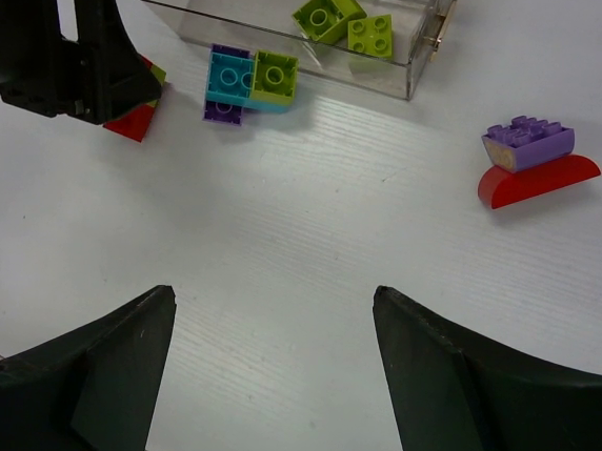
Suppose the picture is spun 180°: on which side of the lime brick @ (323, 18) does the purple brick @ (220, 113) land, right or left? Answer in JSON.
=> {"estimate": "right"}
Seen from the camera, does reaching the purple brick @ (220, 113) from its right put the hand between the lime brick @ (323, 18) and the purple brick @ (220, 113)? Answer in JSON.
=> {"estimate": "yes"}
